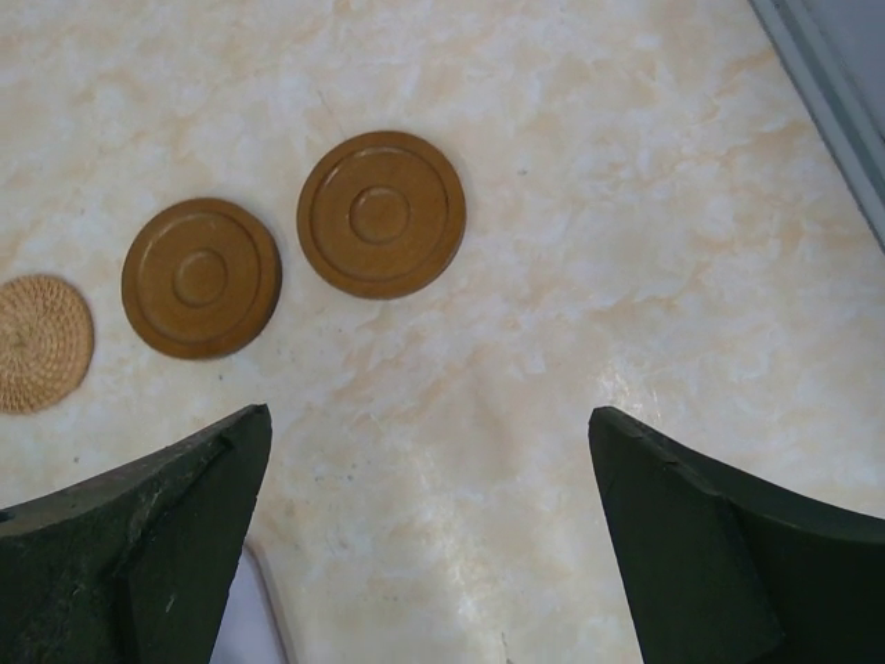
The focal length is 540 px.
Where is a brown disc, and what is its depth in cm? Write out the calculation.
Location: (382, 213)
Edges: (297, 215), (465, 215)
Size in pixels = 465 - 297 = 168 px
Physical size ≈ 10.8 cm
Distance = focal length * physical size / size in pixels = 540 * 10.8 / 168 = 34.7 cm
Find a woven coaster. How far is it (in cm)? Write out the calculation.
Location: (44, 314)
Edges: (47, 275), (47, 406)
Size in pixels = 406 - 275 = 131 px
Physical size ≈ 9.1 cm
Distance = focal length * physical size / size in pixels = 540 * 9.1 / 131 = 37.5 cm
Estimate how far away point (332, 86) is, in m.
0.37
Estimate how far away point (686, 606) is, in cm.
9.2
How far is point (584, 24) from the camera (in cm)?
34.7
